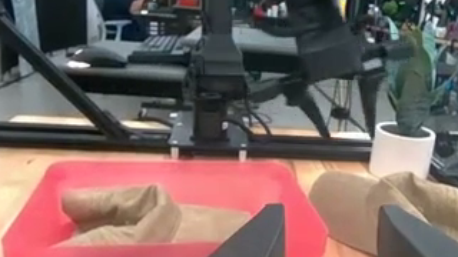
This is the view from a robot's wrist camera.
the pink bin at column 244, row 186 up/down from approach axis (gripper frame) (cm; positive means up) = -18.4
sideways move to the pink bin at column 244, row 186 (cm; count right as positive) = -6.9
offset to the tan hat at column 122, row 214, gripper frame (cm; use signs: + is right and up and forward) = (-18.0, -17.1, 31.0)
